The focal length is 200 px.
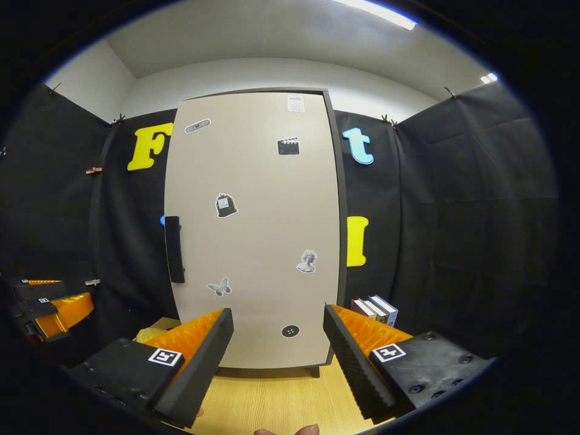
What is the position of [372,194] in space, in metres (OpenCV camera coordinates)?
(0.478, -0.148, 1.037)

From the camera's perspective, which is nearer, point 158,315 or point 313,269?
point 313,269

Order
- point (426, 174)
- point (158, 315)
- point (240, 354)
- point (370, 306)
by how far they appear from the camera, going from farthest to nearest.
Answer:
1. point (426, 174)
2. point (158, 315)
3. point (370, 306)
4. point (240, 354)

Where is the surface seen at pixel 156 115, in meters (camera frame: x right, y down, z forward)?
(-0.747, -0.686, 0.764)

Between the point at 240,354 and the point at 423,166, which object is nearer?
the point at 240,354

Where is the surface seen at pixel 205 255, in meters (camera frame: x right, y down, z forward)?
(-0.171, 0.088, 0.356)

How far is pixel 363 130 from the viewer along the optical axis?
106.6 cm

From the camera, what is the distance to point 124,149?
705 millimetres

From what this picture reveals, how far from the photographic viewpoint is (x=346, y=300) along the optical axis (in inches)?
38.52

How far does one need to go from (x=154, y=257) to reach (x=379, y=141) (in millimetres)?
1511

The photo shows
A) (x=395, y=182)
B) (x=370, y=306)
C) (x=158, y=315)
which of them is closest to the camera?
(x=370, y=306)

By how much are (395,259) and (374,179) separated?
56.4 cm

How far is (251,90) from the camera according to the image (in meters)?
0.38

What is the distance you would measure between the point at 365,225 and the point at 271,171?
0.80m

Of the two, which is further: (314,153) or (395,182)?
(395,182)

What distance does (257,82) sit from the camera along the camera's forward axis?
1.00m

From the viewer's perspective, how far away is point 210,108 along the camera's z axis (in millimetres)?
367

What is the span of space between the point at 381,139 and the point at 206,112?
1132 mm

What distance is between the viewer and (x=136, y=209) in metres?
0.73

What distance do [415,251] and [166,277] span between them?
1.35m

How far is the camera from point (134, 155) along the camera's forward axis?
0.74 meters

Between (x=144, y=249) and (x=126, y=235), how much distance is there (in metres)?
0.13

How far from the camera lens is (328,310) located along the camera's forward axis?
0.13m
